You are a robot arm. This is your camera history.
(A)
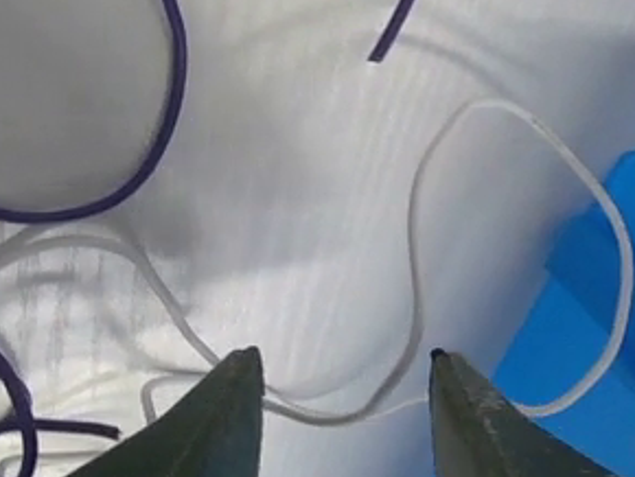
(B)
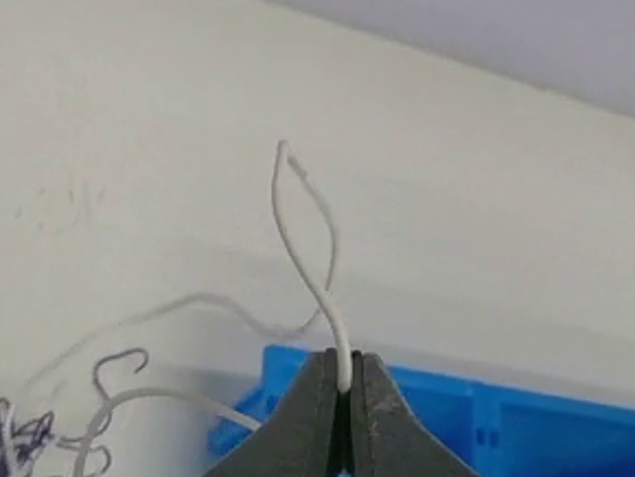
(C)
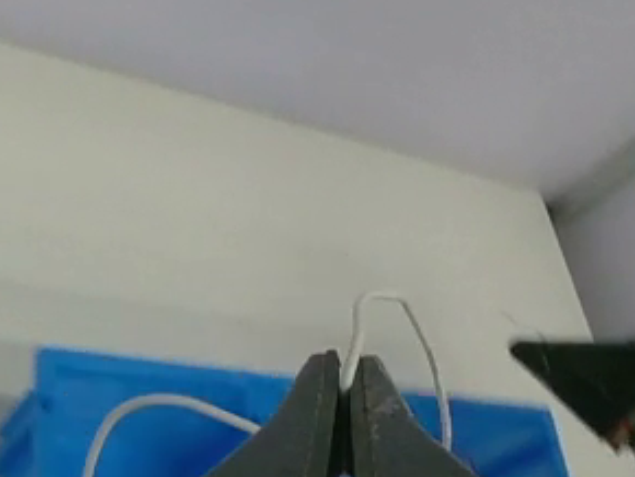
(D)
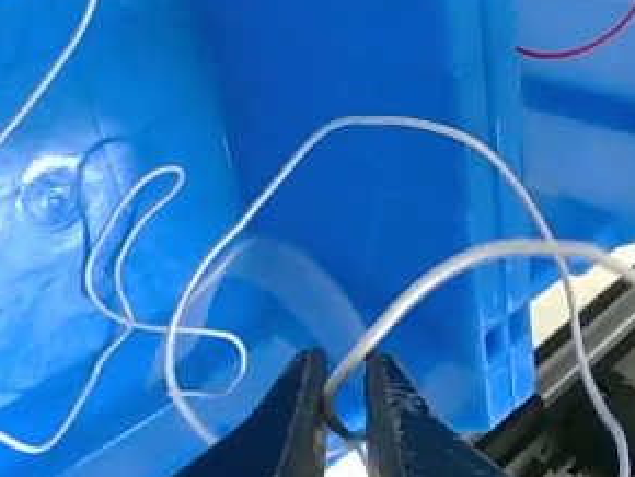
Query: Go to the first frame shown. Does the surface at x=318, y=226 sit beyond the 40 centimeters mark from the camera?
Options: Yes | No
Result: No
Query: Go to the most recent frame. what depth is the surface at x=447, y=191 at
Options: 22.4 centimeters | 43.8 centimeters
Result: 22.4 centimeters
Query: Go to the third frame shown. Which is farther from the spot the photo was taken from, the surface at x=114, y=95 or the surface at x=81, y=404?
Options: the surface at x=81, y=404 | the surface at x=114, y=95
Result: the surface at x=114, y=95
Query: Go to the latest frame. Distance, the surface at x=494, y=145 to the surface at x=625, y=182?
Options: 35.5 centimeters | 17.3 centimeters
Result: 17.3 centimeters
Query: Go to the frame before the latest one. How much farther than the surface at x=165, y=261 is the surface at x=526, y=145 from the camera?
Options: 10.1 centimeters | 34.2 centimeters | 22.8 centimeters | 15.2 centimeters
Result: 34.2 centimeters
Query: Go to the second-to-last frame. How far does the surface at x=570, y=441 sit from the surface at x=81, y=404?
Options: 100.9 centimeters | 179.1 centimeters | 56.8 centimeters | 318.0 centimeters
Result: 56.8 centimeters
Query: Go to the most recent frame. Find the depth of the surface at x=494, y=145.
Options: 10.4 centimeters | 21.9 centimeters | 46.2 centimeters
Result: 21.9 centimeters
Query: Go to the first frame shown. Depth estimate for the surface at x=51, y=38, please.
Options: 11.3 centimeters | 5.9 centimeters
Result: 11.3 centimeters
